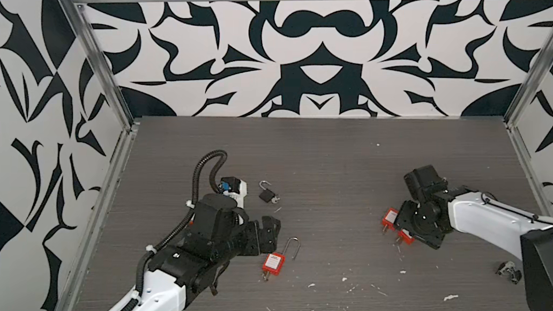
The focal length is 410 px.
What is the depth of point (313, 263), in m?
0.95
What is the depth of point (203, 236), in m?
0.63
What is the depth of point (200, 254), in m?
0.63
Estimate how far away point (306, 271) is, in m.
0.94
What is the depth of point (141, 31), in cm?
105.9
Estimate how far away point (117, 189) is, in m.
1.10
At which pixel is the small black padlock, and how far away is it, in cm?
(267, 194), 106.6 cm
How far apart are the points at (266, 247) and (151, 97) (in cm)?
71.6
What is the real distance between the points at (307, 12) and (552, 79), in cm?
69.0
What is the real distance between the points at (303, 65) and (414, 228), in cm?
55.0
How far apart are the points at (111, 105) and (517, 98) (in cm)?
121.1
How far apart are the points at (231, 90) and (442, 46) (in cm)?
61.2
